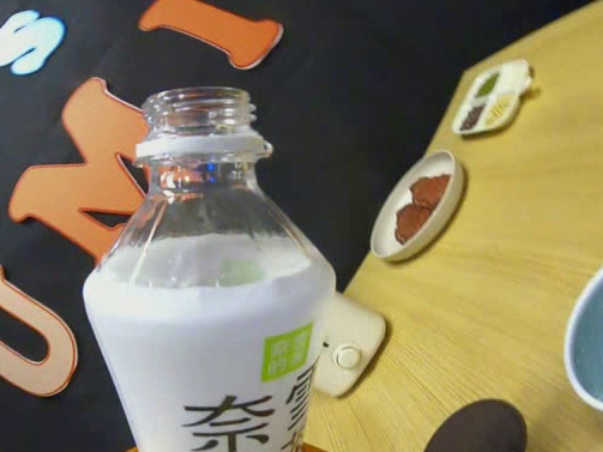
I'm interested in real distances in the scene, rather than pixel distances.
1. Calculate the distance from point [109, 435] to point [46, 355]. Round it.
Just about 24 centimeters.
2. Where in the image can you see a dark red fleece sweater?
I don't see a dark red fleece sweater.
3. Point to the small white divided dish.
[492, 96]
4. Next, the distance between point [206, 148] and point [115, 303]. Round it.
My estimate is 4 centimeters.
